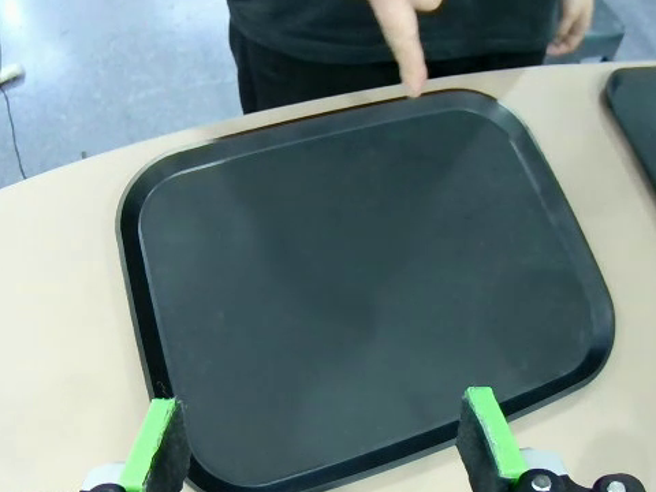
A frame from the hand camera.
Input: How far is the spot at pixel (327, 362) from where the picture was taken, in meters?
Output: Estimated at 0.325 meters.
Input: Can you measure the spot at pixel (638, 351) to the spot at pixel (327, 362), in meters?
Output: Approximately 0.258 meters.
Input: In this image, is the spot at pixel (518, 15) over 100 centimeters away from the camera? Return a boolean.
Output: False
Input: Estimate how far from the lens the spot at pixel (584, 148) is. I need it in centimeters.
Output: It's 41.8 centimeters away.
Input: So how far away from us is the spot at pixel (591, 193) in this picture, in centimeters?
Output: Its depth is about 39.9 centimeters.
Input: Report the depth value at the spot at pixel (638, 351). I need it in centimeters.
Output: Estimated at 34.6 centimeters.
